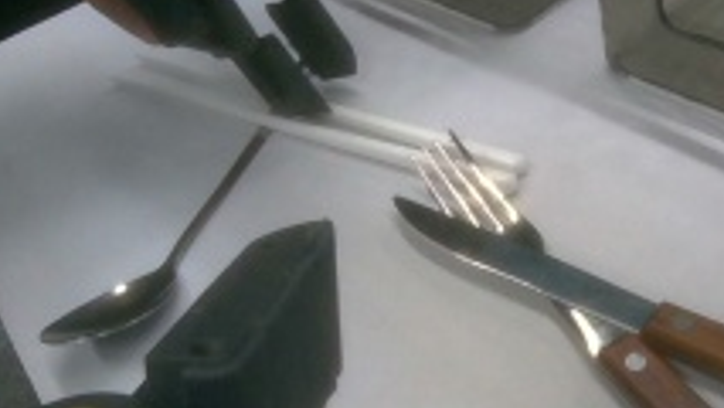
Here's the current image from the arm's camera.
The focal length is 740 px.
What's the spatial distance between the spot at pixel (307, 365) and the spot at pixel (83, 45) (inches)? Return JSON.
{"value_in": 16.5}
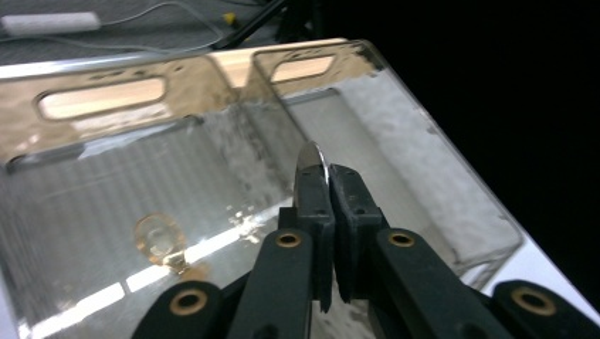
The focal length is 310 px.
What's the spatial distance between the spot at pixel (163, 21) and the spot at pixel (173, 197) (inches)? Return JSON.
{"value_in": 51.8}
